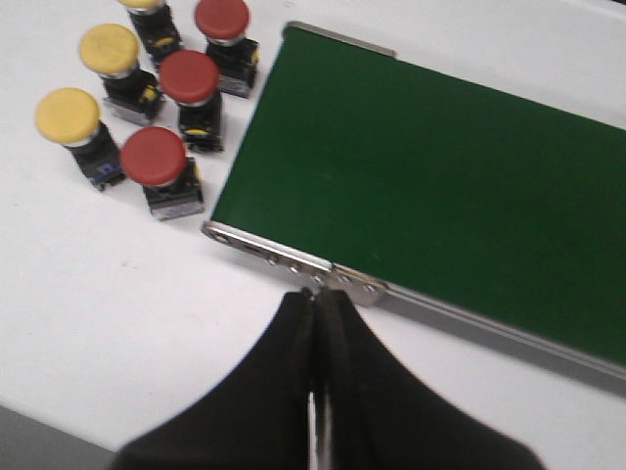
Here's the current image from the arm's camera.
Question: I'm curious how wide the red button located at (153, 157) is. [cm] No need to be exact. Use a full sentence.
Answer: The span of the red button located at (153, 157) from edge to edge is 4 centimeters.

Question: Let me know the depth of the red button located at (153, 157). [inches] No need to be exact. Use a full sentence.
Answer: In camera coordinates, the red button located at (153, 157) has a depth of 11 inches.

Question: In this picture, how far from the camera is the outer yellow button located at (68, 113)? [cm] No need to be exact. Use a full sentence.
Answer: From the lens, the outer yellow button located at (68, 113) is about 29 centimeters away.

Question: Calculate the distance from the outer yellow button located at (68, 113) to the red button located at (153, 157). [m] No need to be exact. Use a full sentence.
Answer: The estimated distance from the red button located at (153, 157) to the outer yellow button located at (68, 113) is 0.06 meters.

